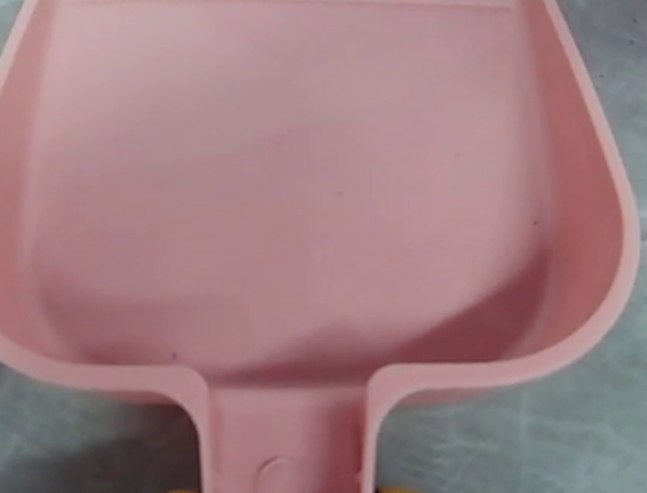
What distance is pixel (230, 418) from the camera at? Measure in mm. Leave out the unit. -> 87
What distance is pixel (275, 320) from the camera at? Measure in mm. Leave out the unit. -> 129
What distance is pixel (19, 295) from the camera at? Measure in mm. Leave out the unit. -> 126
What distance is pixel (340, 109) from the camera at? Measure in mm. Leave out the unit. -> 149
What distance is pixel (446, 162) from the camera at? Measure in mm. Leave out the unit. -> 144
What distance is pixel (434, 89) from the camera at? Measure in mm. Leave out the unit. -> 152
